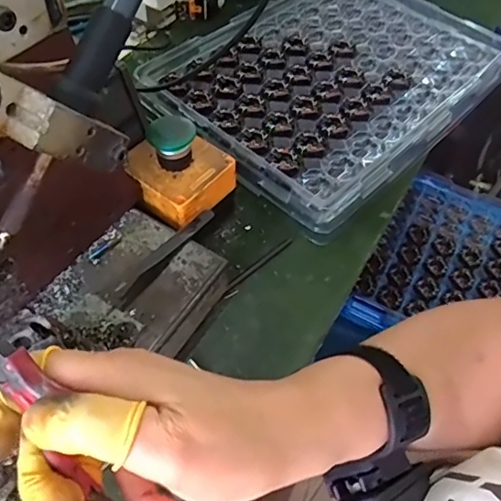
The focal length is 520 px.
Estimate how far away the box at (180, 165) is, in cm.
43.4
